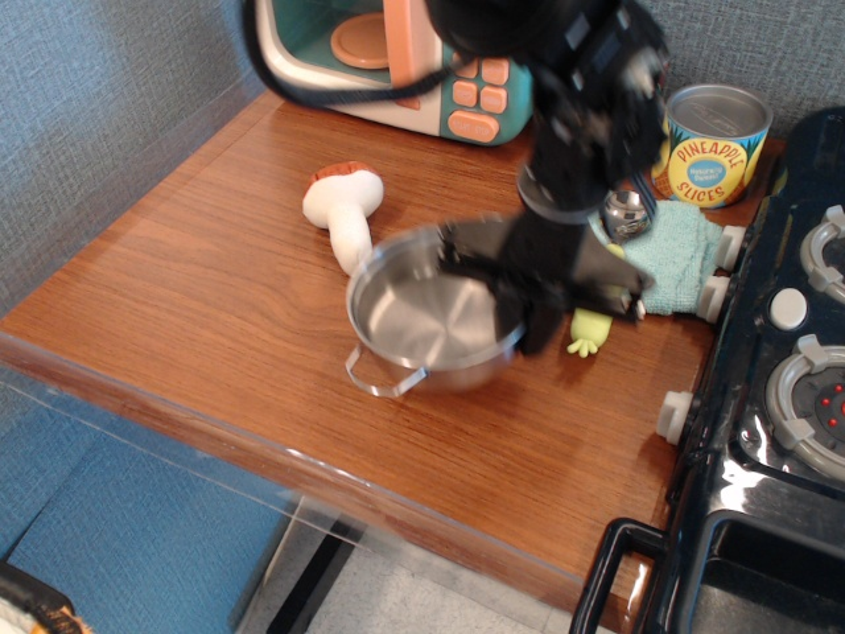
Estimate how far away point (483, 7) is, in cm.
20.6
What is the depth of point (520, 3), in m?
0.210
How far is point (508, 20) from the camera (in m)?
0.213
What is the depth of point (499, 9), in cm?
21.0
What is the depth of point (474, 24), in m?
0.218
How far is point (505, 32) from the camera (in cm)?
21.8
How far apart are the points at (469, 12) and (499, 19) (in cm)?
1.0
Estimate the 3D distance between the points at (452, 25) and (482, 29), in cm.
1.0
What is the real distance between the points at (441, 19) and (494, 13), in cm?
2.0
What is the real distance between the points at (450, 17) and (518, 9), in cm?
2.1
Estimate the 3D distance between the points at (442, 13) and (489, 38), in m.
0.015
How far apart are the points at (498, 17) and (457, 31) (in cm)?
1.3
